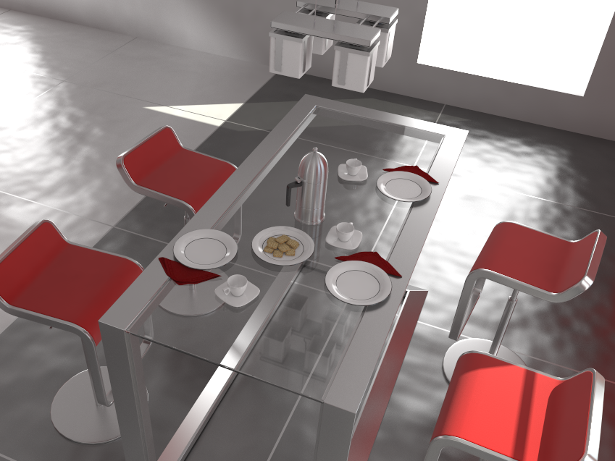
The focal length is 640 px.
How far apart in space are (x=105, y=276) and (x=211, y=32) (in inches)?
156

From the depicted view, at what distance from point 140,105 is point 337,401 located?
155 inches

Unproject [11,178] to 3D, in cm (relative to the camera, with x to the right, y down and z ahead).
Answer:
(-194, -34, 416)

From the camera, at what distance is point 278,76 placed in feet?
18.6

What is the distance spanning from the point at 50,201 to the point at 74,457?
1899 mm

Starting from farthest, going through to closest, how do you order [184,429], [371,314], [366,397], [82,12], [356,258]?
[82,12]
[366,397]
[184,429]
[356,258]
[371,314]

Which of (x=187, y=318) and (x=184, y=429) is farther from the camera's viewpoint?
(x=184, y=429)

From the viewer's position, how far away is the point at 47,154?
442 cm

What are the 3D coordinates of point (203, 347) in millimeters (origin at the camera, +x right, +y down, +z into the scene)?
(-298, 333, 1817)

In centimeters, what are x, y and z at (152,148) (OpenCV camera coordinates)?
(-73, -39, 302)

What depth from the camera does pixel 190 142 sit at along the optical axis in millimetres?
4670

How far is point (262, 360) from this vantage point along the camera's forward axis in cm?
179

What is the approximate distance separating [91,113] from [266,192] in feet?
9.79

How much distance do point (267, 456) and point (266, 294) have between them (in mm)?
1003

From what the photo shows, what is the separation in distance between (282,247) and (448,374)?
52.9 inches

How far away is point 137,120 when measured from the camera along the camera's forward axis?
16.0 ft

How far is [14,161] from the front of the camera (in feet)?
14.2

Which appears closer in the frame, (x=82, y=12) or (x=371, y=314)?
(x=371, y=314)

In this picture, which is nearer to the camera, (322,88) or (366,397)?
(366,397)

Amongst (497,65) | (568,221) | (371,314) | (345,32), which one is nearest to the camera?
(345,32)

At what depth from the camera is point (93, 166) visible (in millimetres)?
4339

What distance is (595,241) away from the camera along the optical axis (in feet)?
8.54

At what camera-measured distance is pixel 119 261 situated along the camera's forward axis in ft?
8.11
